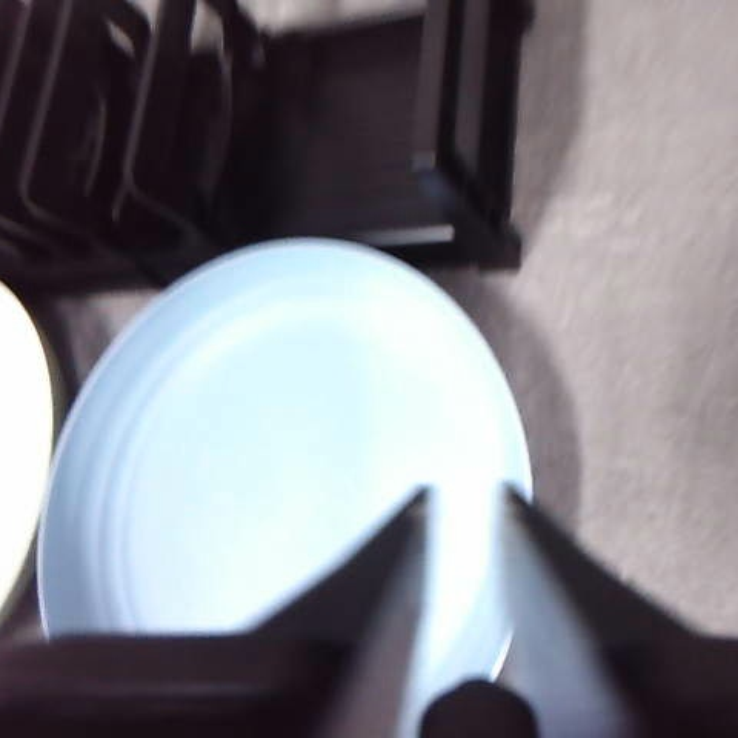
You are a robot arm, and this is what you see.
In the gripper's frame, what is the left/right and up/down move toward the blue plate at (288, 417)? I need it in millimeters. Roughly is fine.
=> Left 70 mm, then down 45 mm
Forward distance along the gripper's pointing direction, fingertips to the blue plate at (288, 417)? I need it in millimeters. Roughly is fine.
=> About 132 mm
